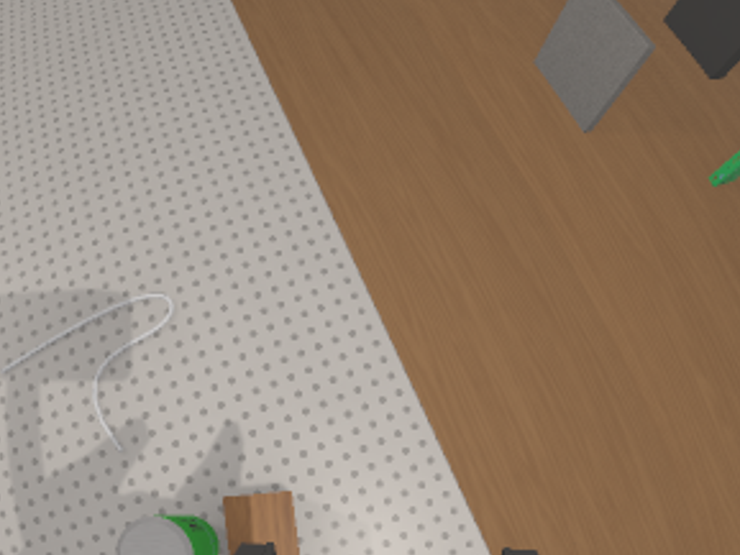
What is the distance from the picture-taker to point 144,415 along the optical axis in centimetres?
45.8

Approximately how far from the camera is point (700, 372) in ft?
4.94

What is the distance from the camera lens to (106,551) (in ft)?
1.32

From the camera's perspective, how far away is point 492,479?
1289 mm

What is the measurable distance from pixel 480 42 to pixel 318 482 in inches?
73.41

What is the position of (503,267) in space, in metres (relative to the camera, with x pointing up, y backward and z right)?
(0.033, -1.538, 0.374)

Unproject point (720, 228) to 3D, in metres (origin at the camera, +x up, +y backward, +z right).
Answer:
(0.222, -1.761, 1.278)

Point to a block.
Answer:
(265, 525)

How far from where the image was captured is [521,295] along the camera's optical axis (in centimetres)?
151.0

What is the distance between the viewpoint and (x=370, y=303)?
0.53 m

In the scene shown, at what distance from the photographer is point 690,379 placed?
58.56 inches

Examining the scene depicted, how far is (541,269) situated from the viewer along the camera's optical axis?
155.4 centimetres

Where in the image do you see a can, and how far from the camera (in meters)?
(165, 553), 0.299 meters

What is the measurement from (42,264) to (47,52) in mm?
325

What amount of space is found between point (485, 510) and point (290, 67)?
1.46 meters
